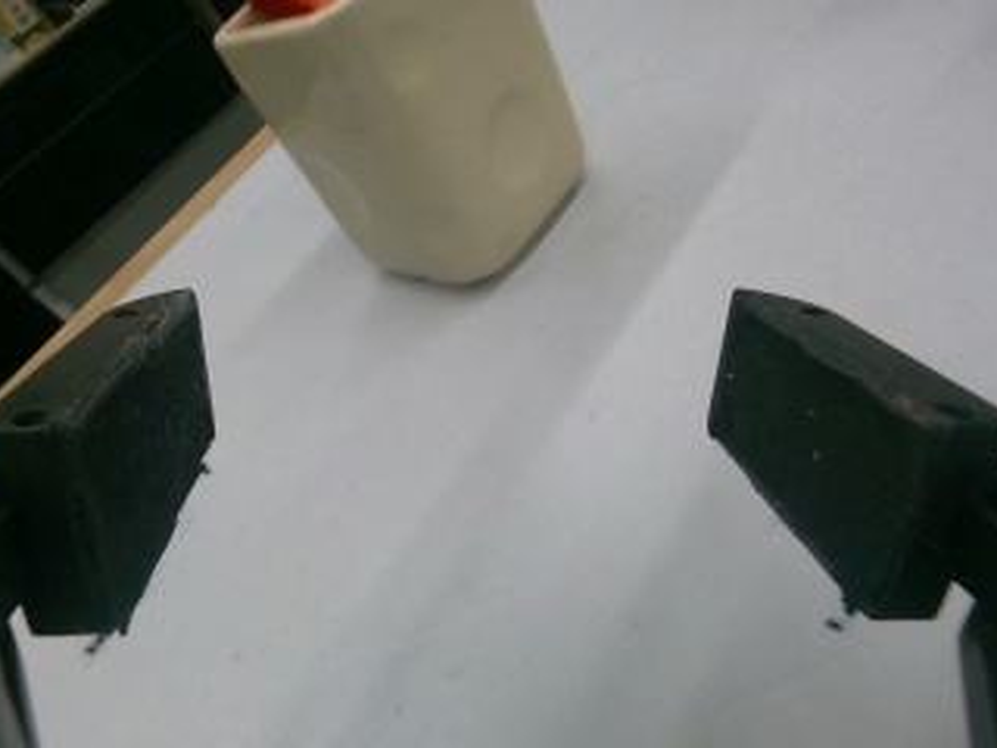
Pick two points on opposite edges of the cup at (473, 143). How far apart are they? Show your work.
Actual size ≈ 10.7 cm
Opposite edges: (281, 143), (581, 143)
Size in the image = 581 − 281 = 300 px
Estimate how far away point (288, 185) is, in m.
0.40
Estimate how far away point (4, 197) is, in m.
1.43
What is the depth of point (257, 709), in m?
0.18
